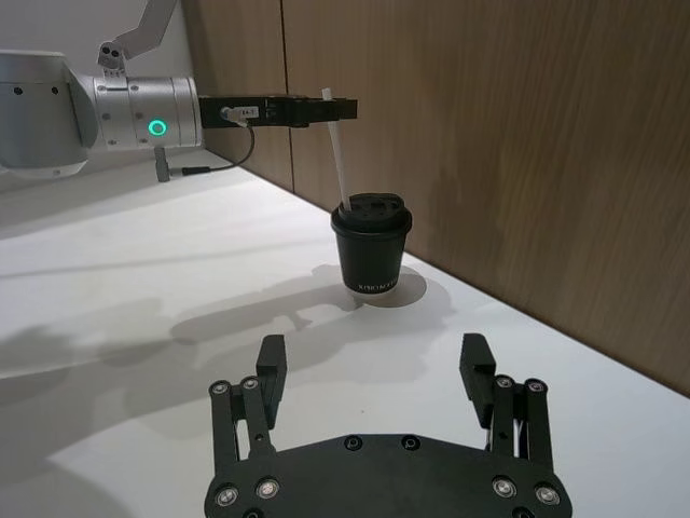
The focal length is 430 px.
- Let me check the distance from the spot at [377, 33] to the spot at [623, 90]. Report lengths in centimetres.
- roughly 27.9 cm
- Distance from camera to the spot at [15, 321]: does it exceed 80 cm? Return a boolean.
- false
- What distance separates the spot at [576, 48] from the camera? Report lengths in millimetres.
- roughly 342 mm
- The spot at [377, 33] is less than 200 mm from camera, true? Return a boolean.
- false
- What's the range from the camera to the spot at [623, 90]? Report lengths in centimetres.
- roughly 32.8 cm
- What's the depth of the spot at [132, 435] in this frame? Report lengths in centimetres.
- roughly 34.8 cm
